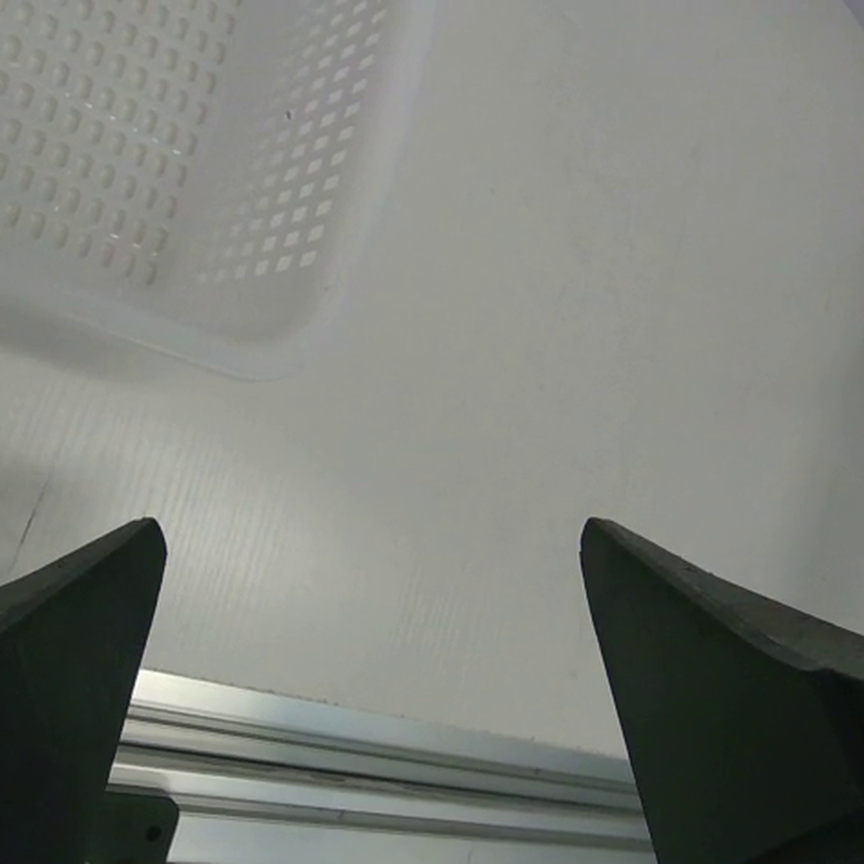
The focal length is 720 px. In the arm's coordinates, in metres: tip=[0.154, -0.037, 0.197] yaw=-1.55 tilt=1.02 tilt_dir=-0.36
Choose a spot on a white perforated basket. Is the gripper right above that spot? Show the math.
White perforated basket: pixel (159, 172)
Spot straight below the gripper: (143, 497)
Error right in the image ≈ 0.005 m
Error up in the image ≈ 0.144 m
Image right, in the arm's axes = (cos(yaw), sin(yaw)) = (cos(-1.55), sin(-1.55)) = (0.021, -1.000)
Image up, in the arm's axes = (-sin(yaw), cos(yaw)) = (1.000, 0.021)
Move = error right × image right + error up × image up = 0.005 × (0.021, -1.000) + 0.144 × (1.000, 0.021) = (0.144, -0.002) m
New position = tip + move = (0.154, -0.037) + (0.144, -0.002) = (0.298, -0.039) m
Length of the move = √(0.144² + (-0.002)²) = 0.144 m
Lined up (within 0.02 m)? 0.144 ≥ 0.02, so no
